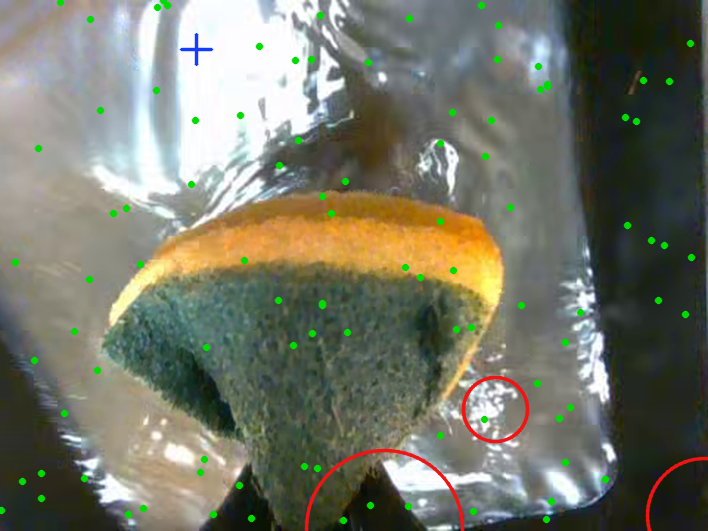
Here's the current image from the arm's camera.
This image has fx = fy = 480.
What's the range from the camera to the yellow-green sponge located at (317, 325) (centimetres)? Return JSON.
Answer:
{"answer_cm": 6.5}
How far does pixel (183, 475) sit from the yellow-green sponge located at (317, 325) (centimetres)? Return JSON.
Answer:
{"answer_cm": 13.3}
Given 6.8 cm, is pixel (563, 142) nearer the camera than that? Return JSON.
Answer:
{"answer": false}
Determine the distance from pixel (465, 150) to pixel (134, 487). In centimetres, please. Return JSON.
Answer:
{"answer_cm": 15.9}
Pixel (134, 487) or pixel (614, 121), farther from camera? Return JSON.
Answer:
{"answer": "pixel (134, 487)"}
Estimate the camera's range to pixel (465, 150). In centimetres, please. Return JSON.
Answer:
{"answer_cm": 12.8}
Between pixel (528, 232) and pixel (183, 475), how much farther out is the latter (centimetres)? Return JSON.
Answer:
{"answer_cm": 2.7}
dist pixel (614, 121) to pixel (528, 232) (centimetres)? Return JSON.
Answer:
{"answer_cm": 3.4}
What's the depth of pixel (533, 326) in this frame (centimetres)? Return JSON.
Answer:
{"answer_cm": 14.9}
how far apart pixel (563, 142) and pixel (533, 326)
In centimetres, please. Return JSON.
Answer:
{"answer_cm": 5.4}
